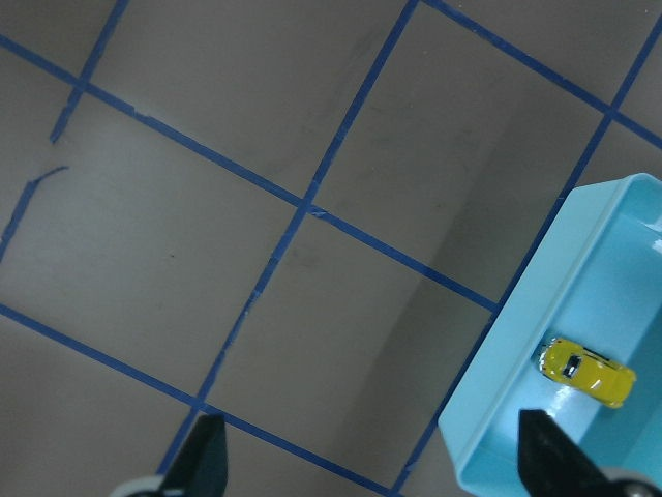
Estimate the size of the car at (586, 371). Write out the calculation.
Physical span: about 10.6 cm
Endpoints: (542, 350), (629, 392)
Span in pixels = sqrt((629 - 542)^2 + (392 - 350)^2) = 97 px
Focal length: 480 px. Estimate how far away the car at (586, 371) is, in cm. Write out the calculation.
Distance = focal length * physical span / span in pixels = 480 * 10.6 / 97 = 52.5 cm
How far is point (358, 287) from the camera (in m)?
0.507
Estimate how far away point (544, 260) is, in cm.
47.6
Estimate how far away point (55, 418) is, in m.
0.504
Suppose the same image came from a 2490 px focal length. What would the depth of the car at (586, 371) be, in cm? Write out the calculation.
Distance = focal length * physical span / span in pixels = 2490 * 10.6 / 97 = 272.1 cm
